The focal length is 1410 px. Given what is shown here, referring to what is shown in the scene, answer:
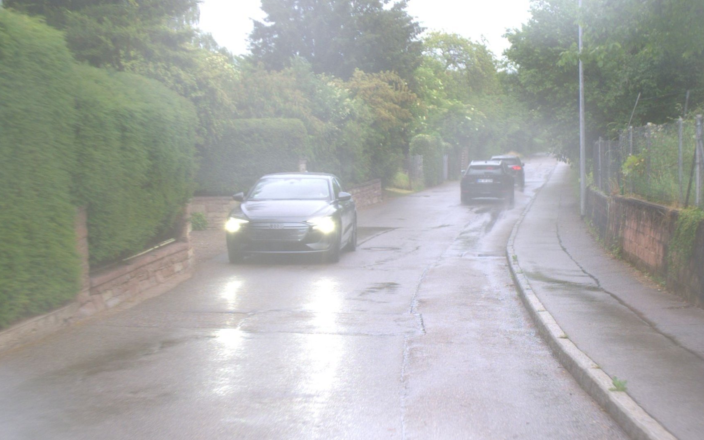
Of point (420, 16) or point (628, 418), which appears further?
point (420, 16)

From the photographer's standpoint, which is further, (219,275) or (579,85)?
(579,85)

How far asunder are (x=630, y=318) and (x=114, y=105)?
5.70 meters

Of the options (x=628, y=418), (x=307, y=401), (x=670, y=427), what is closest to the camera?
(x=670, y=427)

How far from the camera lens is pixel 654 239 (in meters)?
19.3

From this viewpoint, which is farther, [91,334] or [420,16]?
[420,16]

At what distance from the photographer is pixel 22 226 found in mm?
12095

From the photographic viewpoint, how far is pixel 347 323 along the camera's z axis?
15015 millimetres

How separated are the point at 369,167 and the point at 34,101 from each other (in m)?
29.8

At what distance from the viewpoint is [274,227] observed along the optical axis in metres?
23.4

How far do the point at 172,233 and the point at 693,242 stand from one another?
7.37 meters

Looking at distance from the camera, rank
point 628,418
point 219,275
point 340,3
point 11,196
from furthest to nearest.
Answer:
point 340,3, point 219,275, point 11,196, point 628,418

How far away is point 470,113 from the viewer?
260 ft

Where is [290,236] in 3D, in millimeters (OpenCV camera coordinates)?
(-1013, 272, 23273)

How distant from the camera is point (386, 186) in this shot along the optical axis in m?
45.6

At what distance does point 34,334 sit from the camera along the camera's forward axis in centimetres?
1242

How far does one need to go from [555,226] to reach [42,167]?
2009 centimetres

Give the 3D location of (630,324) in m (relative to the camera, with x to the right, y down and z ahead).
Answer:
(2.75, 1.03, 13.96)

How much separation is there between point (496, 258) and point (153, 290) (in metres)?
8.50

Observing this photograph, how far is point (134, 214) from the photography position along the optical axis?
617 inches

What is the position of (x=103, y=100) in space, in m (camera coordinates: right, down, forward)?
(-2.55, -1.22, 14.49)

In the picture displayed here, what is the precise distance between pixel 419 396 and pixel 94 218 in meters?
5.43

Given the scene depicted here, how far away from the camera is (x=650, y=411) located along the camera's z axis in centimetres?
892
